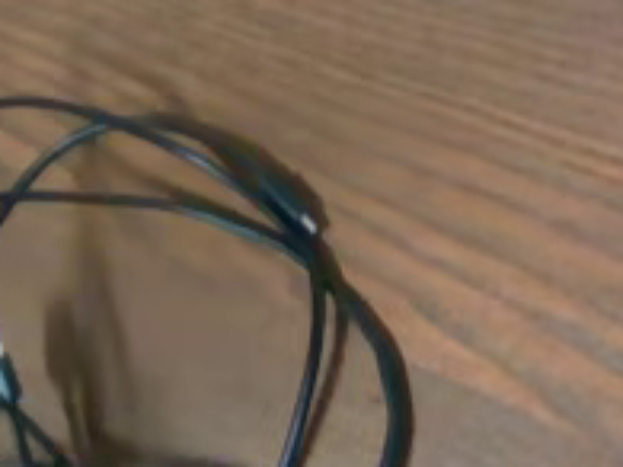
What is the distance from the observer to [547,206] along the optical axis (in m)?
0.37

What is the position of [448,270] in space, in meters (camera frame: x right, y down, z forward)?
(0.043, 0.013, 0.370)

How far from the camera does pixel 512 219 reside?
37.0cm

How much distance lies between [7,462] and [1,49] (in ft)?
0.64

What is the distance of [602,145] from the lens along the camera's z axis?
370mm

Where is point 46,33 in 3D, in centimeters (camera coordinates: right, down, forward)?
(-12.2, -9.3, 46.8)

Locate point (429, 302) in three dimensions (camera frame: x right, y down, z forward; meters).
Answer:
(0.037, 0.023, 0.368)

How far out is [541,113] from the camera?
38.0cm

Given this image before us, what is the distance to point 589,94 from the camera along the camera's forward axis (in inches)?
14.88

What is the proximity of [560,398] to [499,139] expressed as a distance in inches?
3.57

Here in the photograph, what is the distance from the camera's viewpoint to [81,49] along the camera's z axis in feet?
1.50

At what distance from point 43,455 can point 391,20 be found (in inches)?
8.38

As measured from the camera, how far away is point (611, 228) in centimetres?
36.0

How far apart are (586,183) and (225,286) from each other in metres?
0.13

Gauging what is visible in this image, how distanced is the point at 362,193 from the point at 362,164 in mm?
11

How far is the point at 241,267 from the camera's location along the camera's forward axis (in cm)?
39.5

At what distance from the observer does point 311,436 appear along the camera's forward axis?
364 millimetres
